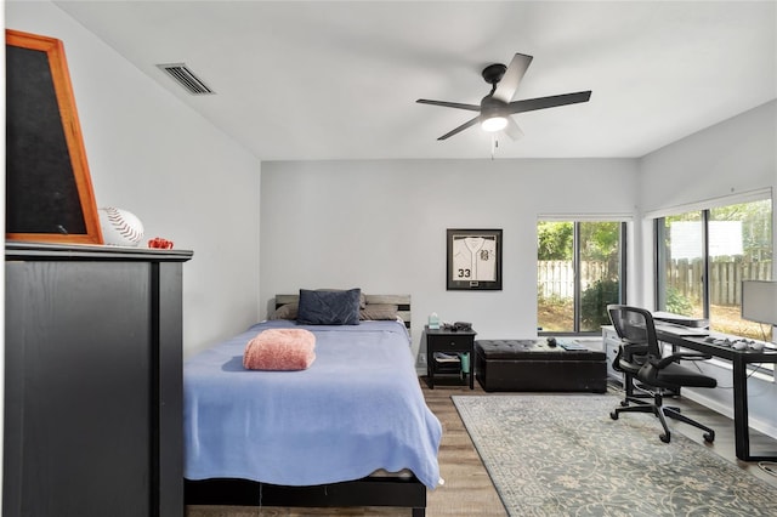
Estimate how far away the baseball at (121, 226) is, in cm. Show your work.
Endpoints: (100, 227), (143, 227)
True size ≈ 14.7 cm
Size in the image = 143 - 100 = 43 px
Focal length ≈ 350 px
Distance from the camera = focal length × true size / size in the image = 350 × 14.7 / 43 = 119.7 cm
